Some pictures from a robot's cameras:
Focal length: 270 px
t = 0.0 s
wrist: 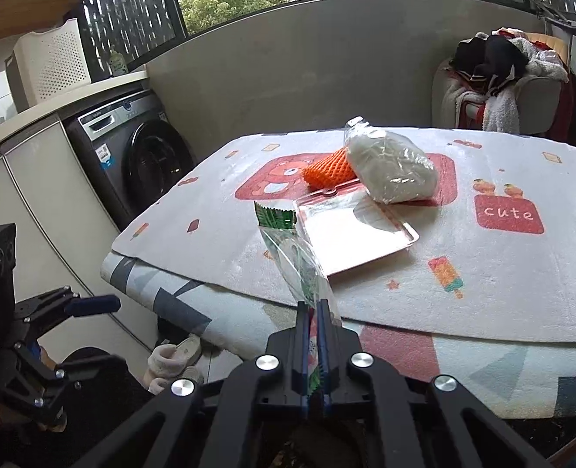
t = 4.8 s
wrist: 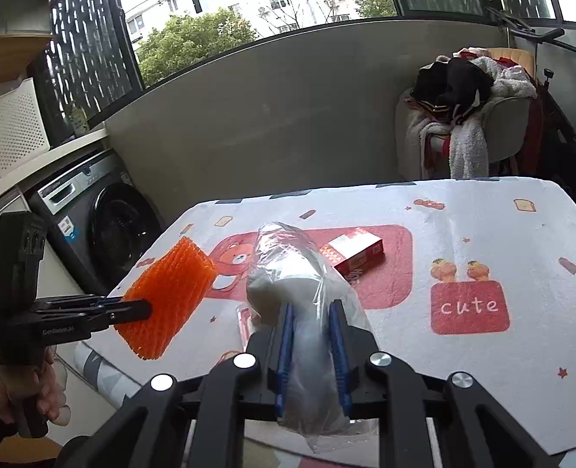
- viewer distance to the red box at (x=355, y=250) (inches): 14.1
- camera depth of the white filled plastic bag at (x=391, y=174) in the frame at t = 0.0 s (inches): 11.1
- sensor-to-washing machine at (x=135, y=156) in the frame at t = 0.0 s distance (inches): 34.4
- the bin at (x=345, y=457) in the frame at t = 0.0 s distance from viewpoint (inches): 12.6
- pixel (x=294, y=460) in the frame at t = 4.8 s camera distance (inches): 6.9
